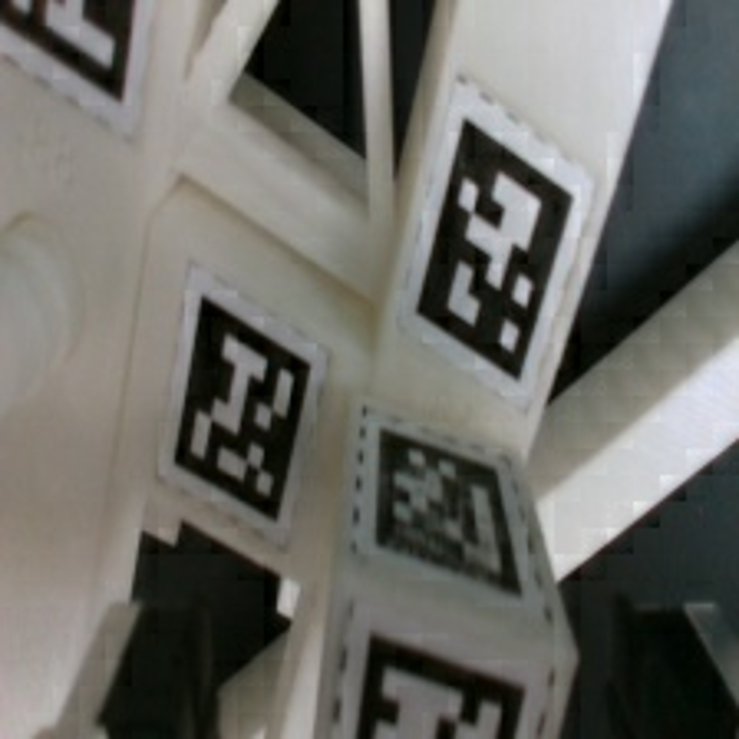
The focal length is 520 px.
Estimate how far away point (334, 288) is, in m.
0.098
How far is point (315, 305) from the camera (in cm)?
9.5
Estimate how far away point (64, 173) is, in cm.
8.7
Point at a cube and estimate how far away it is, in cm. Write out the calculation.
Position in the image: (447, 618)
Edges: (339, 569), (554, 597)
Size in the image = √((554 - 339)² + (597 - 569)²) = 217 px
Real size ≈ 3.0 cm
Depth = focal length · real size / size in the image = 520 · 3.0 / 217 = 7.2 cm
